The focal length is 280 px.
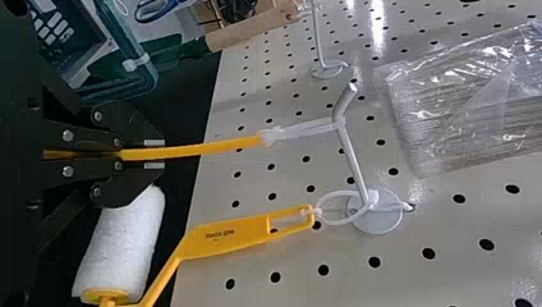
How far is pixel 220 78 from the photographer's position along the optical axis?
352mm

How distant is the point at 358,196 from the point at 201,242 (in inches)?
4.21

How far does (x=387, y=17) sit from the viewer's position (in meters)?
0.338

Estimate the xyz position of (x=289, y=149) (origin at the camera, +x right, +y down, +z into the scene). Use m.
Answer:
(0.012, -0.003, 0.233)

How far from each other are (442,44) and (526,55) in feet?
0.681

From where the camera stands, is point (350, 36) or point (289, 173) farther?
point (350, 36)

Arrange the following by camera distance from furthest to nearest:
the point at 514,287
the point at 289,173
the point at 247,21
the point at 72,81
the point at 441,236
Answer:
the point at 72,81 → the point at 247,21 → the point at 289,173 → the point at 441,236 → the point at 514,287

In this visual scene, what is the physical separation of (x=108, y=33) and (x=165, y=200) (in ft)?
0.785

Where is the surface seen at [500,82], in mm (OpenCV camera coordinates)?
(76, -23, 92)

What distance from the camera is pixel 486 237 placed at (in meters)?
0.148

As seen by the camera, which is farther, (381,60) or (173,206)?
(381,60)

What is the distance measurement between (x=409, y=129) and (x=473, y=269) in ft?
0.313

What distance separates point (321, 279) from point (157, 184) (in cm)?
17.1

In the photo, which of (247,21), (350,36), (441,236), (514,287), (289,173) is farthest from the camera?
(350,36)

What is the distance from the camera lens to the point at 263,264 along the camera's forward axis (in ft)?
0.567

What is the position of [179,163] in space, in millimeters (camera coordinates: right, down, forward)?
(-93, 11, 269)

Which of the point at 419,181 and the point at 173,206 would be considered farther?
the point at 173,206

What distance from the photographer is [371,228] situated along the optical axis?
6.54 inches

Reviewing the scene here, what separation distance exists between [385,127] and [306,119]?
68 millimetres

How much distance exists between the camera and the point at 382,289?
14.5 centimetres

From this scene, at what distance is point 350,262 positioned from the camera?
0.521ft

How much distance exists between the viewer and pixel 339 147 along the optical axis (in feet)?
0.718

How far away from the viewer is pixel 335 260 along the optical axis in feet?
0.531
